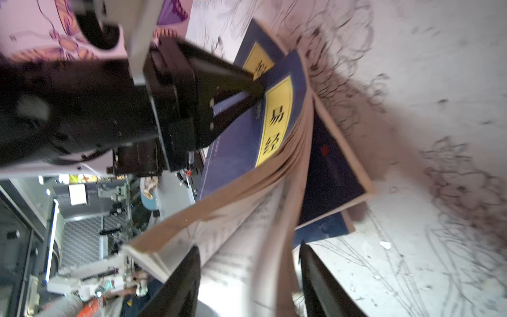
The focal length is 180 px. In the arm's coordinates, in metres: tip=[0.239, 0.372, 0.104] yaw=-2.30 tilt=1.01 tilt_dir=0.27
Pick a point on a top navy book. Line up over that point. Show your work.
Top navy book: at (241, 143)
Going straight down, the gripper lands at: (320, 224)
Offset right in the image ≈ -0.084 m
Offset up in the image ≈ 0.063 m
Image right, in the arm's axes = (cos(yaw), sin(yaw)) = (cos(-2.30), sin(-2.30)) = (-0.666, -0.746)
Image up, in the arm's axes = (-sin(yaw), cos(yaw)) = (0.746, -0.666)
Move = offset right × image right + offset up × image up = -0.084 × (-0.666, -0.746) + 0.063 × (0.746, -0.666) = (0.103, 0.021) m
New position = tip + move = (0.239, 0.372) + (0.103, 0.021) = (0.342, 0.393) m
Length of the move = √(0.103² + 0.021²) = 0.105 m
Lined up before the move (within 0.02 m)? 0.105 ≥ 0.02, so no
